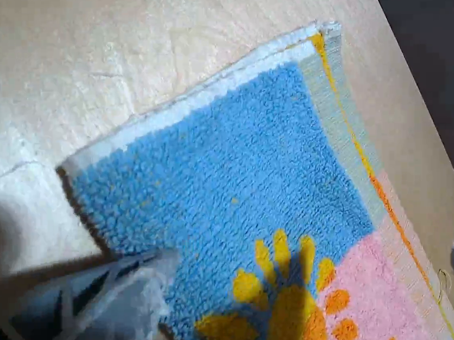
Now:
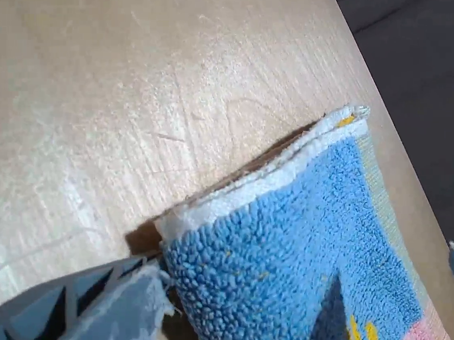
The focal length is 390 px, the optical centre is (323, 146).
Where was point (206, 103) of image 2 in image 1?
[147, 37]
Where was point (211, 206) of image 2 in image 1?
[102, 145]
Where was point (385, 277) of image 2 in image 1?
[331, 195]
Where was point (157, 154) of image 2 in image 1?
[94, 92]
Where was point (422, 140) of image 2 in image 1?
out of view
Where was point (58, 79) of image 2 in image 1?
out of view
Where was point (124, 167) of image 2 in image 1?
[60, 108]
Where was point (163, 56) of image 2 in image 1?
out of view
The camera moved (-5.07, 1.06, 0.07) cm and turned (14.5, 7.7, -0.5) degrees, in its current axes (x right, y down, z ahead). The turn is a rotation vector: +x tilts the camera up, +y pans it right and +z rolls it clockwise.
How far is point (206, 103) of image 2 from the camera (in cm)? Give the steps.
Match in image 1: (147, 37)
Lens distortion: too large to triangulate
Depth ≈ 16.1 cm
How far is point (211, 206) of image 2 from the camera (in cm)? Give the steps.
Match in image 1: (102, 145)
Lens distortion: too large to triangulate
Depth ≈ 9.8 cm
